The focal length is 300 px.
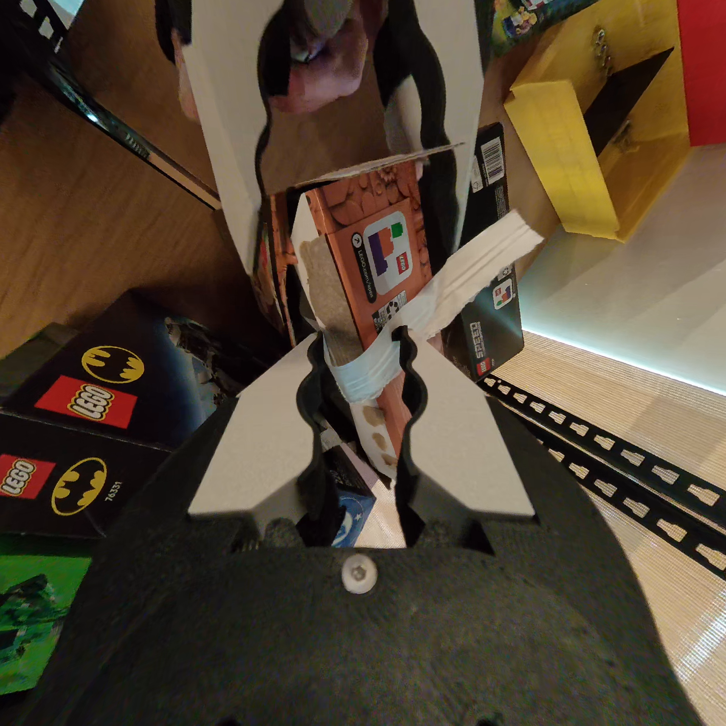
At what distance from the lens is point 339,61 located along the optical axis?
0.144 m

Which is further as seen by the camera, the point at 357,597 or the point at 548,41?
the point at 548,41

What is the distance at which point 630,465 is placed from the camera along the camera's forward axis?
35.0cm

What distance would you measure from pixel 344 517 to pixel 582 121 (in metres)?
0.512

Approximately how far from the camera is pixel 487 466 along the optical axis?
0.072m

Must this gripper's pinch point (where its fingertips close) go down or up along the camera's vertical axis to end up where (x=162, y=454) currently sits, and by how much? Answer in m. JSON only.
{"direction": "down", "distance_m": 0.055}

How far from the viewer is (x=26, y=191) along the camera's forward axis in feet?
0.851

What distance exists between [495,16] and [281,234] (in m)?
0.460

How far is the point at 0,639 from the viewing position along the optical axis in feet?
0.408

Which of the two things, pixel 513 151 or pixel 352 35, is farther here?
pixel 513 151

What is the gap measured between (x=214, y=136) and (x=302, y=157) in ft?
0.953

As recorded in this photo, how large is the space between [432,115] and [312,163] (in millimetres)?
274

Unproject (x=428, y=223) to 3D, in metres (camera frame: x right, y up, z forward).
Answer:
(0.033, 0.070, 0.153)

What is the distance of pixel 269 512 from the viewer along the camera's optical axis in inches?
2.51

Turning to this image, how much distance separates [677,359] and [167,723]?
0.551m

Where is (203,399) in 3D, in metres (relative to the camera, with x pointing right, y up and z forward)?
(-0.102, -0.023, 0.195)

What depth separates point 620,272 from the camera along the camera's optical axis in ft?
1.585

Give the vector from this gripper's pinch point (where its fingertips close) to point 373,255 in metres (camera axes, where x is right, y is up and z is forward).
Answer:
(0.004, 0.031, -0.023)

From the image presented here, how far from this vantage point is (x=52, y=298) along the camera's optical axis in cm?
29.2

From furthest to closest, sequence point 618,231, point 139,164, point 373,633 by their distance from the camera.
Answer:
1. point 618,231
2. point 139,164
3. point 373,633

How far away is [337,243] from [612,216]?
0.554 m

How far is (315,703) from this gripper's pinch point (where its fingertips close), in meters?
0.128

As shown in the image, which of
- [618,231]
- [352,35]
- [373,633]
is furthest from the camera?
[618,231]

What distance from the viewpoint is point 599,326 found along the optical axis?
0.469 m

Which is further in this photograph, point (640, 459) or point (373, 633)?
point (640, 459)

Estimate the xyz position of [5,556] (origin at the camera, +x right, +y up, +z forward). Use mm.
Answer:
(-137, -75, 117)

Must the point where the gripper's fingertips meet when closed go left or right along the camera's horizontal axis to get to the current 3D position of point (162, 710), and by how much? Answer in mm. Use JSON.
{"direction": "left", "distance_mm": 25}
